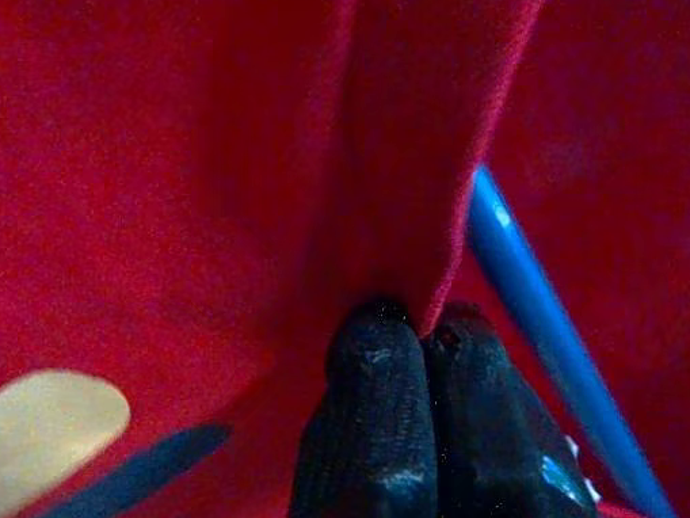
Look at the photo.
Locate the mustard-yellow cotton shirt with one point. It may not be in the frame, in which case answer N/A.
N/A
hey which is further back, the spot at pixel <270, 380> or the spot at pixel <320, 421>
the spot at pixel <270, 380>
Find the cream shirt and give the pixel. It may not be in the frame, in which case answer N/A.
N/A
